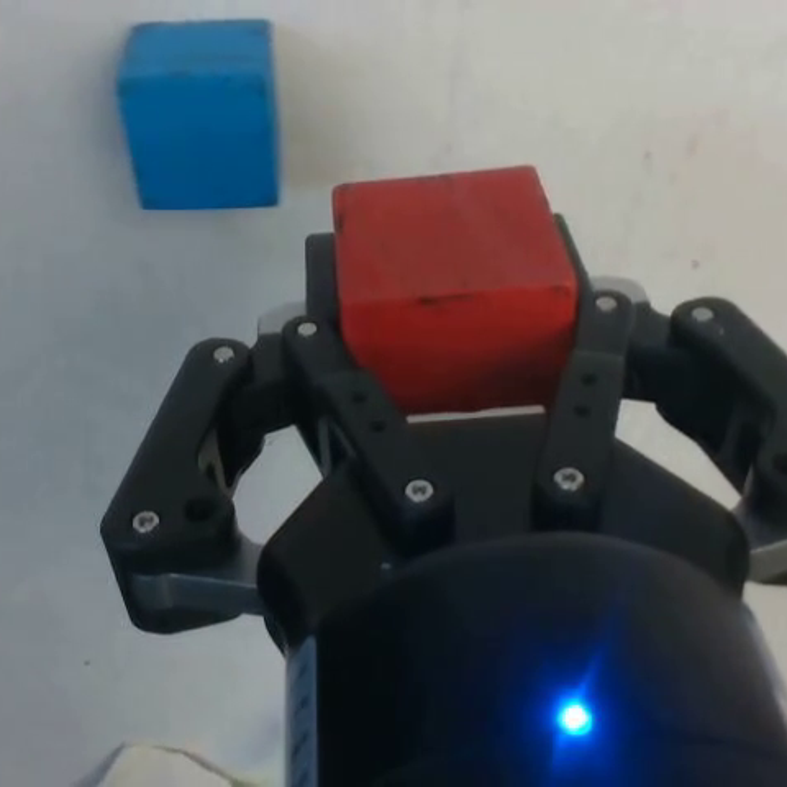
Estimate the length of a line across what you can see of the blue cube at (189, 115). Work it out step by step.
Physical span ≈ 5.1 cm
Endpoints: (122, 119), (276, 112)
Span in pixels = √((276 - 122)² + (119 - 112)²) = 154 px
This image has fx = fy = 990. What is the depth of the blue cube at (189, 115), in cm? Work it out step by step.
Distance = focal length × physical span / span in pixels = 990 × 5.1 / 154 = 32.8 cm
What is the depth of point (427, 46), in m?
0.37
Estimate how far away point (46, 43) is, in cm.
36.9
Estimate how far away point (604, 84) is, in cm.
37.8
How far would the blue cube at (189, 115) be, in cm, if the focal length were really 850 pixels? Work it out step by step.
Distance = focal length × physical span / span in pixels = 850 × 5.1 / 154 = 28.1 cm
